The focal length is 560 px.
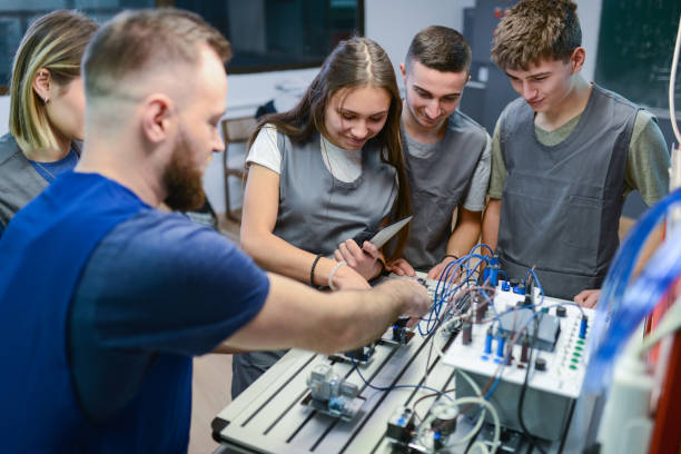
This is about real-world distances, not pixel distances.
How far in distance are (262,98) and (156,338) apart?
3954 mm

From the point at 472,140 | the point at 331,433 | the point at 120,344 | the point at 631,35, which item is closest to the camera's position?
the point at 120,344

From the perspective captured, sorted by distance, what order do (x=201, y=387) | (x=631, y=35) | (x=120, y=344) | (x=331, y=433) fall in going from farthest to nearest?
1. (x=631, y=35)
2. (x=201, y=387)
3. (x=331, y=433)
4. (x=120, y=344)

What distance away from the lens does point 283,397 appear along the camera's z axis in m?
1.08

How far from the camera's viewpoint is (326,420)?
102 centimetres

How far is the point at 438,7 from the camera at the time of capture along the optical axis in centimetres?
511

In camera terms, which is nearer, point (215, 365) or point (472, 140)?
point (472, 140)

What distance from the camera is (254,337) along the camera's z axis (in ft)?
2.78

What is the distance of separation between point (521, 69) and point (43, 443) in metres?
1.39

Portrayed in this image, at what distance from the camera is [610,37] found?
384 centimetres

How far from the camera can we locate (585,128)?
1.58 meters

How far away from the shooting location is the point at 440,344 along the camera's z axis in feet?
4.09

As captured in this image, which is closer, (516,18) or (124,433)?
(124,433)

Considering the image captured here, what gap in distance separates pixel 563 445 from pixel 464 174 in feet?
3.13

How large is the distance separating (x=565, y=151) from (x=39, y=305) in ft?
4.62

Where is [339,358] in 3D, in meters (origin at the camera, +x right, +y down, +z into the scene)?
(0.00, 0.28, 1.18)

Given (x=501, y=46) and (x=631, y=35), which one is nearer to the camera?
(x=501, y=46)

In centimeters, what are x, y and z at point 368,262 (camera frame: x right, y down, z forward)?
(7, 9, 145)

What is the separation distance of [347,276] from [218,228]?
297 centimetres

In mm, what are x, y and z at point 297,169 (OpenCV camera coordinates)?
(-117, -156, 1512)

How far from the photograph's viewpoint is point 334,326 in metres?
0.91

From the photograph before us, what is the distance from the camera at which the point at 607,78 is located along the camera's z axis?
12.8 feet

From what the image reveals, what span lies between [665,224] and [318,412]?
28.7 inches
